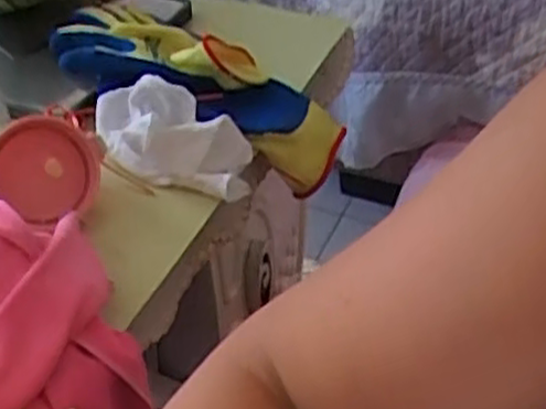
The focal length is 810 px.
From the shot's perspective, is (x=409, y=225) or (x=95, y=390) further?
(x=95, y=390)

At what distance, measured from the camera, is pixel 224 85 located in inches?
29.47

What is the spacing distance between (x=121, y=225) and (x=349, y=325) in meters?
0.34

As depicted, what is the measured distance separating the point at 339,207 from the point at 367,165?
0.477 ft

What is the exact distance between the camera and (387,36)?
1196mm

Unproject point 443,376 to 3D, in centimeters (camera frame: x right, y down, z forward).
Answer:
(6.4, 6.5, 31.1)

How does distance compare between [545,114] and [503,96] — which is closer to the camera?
[545,114]

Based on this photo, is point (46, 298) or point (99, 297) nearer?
point (46, 298)

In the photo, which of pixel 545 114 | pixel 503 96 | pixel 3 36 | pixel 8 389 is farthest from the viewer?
pixel 503 96

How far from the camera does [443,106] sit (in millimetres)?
1221

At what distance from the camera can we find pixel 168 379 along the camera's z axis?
2.947 ft

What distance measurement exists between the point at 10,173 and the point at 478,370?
0.46 metres

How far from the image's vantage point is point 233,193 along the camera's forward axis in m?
0.66

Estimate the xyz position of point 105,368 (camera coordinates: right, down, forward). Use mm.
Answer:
(-107, 105, 512)

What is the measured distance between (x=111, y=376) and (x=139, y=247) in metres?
0.12

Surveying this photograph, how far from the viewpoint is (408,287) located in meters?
0.31

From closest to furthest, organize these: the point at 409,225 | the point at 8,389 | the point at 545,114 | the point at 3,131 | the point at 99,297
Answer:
the point at 545,114
the point at 409,225
the point at 8,389
the point at 99,297
the point at 3,131

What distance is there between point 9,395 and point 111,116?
0.970 feet

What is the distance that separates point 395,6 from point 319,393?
95.1 centimetres

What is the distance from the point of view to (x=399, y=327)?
311mm

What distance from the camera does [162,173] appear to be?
65.5 cm

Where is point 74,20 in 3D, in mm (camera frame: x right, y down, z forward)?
(-193, -180, 781)

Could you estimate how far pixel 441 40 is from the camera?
1.16 meters
